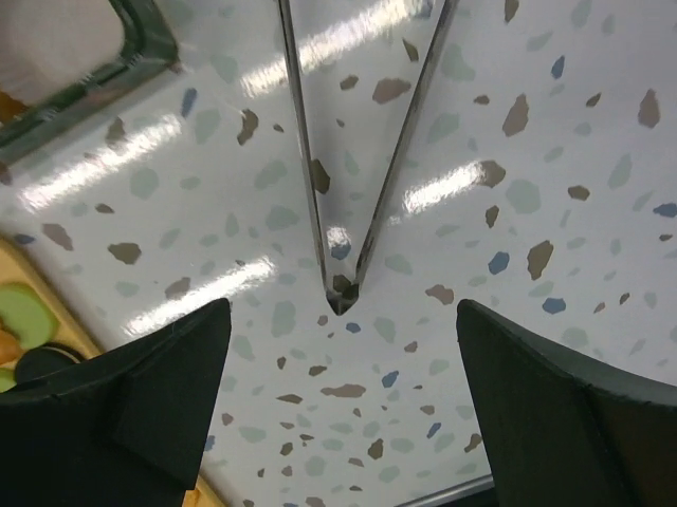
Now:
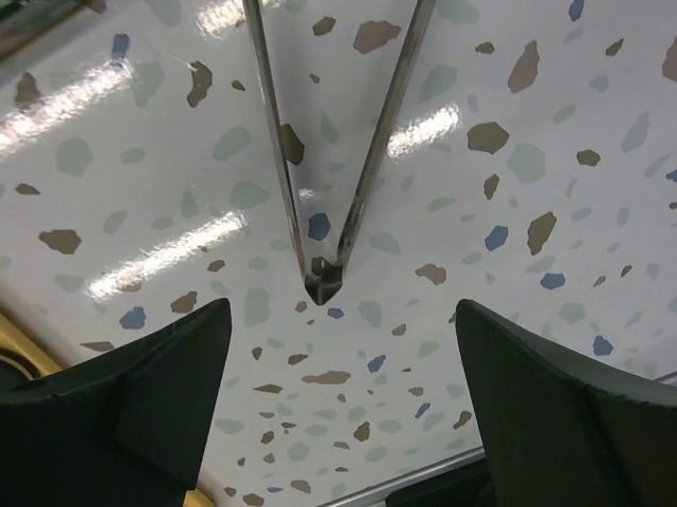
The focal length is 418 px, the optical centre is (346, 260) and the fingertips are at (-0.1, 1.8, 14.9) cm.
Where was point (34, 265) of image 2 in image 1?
[101, 273]
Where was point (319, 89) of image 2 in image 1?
[344, 131]
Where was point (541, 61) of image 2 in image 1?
[530, 111]
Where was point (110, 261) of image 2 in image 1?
[163, 272]
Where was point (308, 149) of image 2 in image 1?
[333, 181]
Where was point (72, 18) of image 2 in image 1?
[156, 77]
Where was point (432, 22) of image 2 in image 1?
[436, 79]
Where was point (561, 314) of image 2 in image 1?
[564, 338]
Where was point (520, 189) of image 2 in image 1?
[518, 219]
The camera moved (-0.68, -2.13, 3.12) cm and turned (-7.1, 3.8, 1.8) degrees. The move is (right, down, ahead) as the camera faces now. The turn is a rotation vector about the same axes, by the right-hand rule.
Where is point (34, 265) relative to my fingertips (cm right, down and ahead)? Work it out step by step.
Match in image 1: (101, 273)
Lens distortion: small
With the camera's turn undone = (101, 273) rotated by (7.1, -3.8, -1.8) degrees = (61, 229)
Shift in y = 229 - 265 = -36 px
Pixels from centre = 229 - 260 = -31 px
Depth = (focal length * move down - pixels from centre * move ahead) / shift = (418 * (-2.13) - (-31) * 3.12) / (-36) = (-890.34 - (-96.72)) / (-36) = -793.62 / (-36) = 22.0 cm
Right of the camera ~ -16.7 cm
Down from the camera ~ 0.3 cm
Offset = (right, down, depth) - fingertips = (-16.7, 0.3, 22.0) - (-0.1, 1.8, 14.9) = (-16.6, -1.5, 7.1) cm
Would closing now pinch that exact spot? no
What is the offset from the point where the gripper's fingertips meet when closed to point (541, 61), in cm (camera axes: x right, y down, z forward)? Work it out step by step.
Match in image 1: (530, 111)
Lens distortion: small
With the camera's turn undone = (530, 111) rotated by (7.1, -3.8, -1.8) degrees = (501, 49)
Shift in x = 501 - 541 = -40 px
Pixels from centre = 501 - 346 = 155 px
Depth = (focal length * move right - pixels from centre * move ahead) / shift = (418 * (-0.68) - 155 * 3.12) / (-40) = (-284.24 - 483.6) / (-40) = -767.84 / (-40) = 19.2 cm
Right of the camera ~ 9.1 cm
Down from the camera ~ -9.3 cm
Offset = (right, down, depth) - fingertips = (9.1, -9.3, 19.2) - (-0.1, 1.8, 14.9) = (9.2, -11.1, 4.3) cm
Would closing now pinch that exact spot? no
